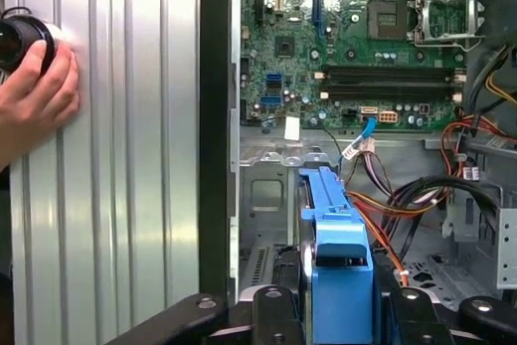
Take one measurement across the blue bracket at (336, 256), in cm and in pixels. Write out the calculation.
Actual size: about 1.9 cm
Endpoints: (315, 258), (370, 253)
Size in pixels = sqrt((370 - 315)^2 + (258 - 253)^2) = 55 px
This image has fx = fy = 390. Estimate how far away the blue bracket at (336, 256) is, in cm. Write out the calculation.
Depth = focal length * actual size / size in pixels = 390 * 1.9 / 55 = 13.5 cm
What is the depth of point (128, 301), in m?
0.45
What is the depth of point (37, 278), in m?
0.44
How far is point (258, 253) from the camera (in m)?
0.42
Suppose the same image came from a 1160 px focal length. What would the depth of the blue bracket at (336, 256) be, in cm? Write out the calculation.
Depth = focal length * actual size / size in pixels = 1160 * 1.9 / 55 = 40.1 cm
